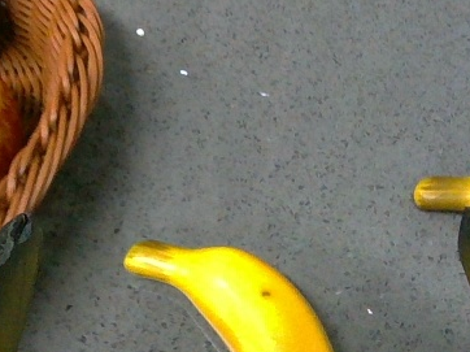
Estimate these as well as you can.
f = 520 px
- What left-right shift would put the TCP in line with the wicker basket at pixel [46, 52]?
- 3.6 inches left or so.
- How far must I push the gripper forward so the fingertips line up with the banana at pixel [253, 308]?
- Something like 2.5 inches.
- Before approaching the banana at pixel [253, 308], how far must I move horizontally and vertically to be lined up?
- The offset is 0.6 inches right and 4.1 inches down.
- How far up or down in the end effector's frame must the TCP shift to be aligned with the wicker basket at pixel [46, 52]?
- The up/down offset of the wicker basket at pixel [46, 52] from the tool axis, in the gripper's own frame, is 2.0 inches down.
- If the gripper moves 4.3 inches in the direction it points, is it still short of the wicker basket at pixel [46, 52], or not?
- yes
